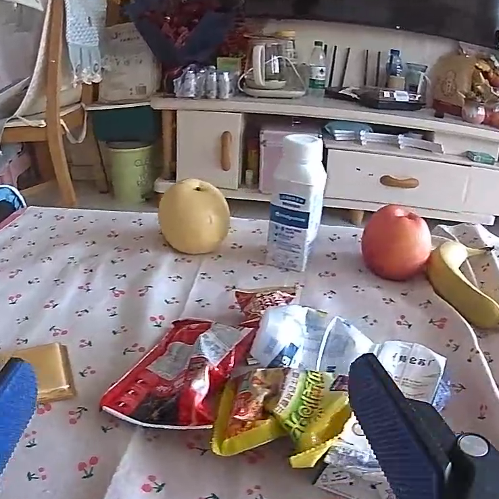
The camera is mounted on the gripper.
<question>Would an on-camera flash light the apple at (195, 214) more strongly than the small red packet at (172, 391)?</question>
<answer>No.</answer>
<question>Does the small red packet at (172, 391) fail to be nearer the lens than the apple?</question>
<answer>No.</answer>
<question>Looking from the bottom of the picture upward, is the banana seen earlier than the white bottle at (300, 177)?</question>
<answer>Yes.</answer>
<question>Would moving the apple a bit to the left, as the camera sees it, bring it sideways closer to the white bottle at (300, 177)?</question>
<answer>No.</answer>
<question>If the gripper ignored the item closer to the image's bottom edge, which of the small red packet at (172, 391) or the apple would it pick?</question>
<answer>The apple.</answer>
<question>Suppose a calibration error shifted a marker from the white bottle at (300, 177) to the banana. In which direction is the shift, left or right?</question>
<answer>Right.</answer>
